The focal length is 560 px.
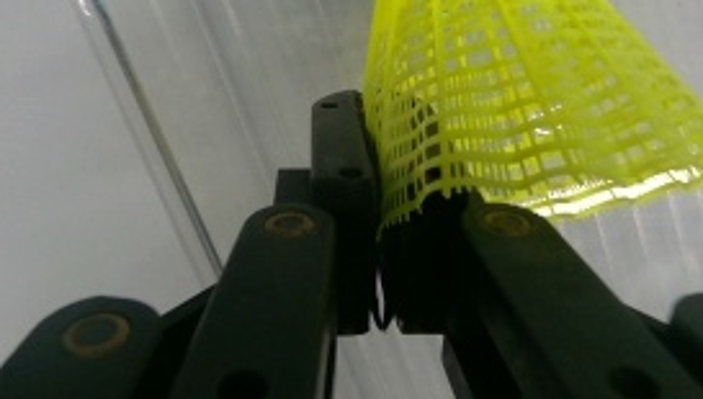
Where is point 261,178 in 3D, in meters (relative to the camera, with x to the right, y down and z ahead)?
(-0.024, -0.005, 0.147)

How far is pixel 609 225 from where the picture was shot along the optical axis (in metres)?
0.157

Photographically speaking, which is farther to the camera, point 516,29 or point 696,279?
point 696,279

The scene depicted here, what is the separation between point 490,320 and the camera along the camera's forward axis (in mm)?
70

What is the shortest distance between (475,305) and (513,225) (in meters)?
0.013

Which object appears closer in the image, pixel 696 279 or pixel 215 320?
pixel 215 320

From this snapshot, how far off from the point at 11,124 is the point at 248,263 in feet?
0.342

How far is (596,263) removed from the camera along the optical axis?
160 mm

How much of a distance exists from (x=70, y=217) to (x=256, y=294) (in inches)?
4.03

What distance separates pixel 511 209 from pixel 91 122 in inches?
4.25

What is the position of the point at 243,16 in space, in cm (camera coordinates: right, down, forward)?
(-2.7, -4.6, 13.7)

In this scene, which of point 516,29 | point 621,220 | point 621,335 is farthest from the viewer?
point 621,220

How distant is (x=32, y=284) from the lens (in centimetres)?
14.8

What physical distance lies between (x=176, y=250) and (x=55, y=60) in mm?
57

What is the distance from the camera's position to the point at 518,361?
63 mm

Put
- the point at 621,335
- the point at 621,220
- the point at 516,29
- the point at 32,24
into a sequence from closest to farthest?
the point at 621,335
the point at 516,29
the point at 32,24
the point at 621,220

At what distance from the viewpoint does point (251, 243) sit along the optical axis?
74mm

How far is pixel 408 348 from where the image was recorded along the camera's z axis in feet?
0.529

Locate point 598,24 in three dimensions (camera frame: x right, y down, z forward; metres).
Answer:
(0.040, -0.028, 0.090)

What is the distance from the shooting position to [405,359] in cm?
16.2

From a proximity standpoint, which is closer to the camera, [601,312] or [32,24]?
[601,312]

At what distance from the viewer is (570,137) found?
88mm

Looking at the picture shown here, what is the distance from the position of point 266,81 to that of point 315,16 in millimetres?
20
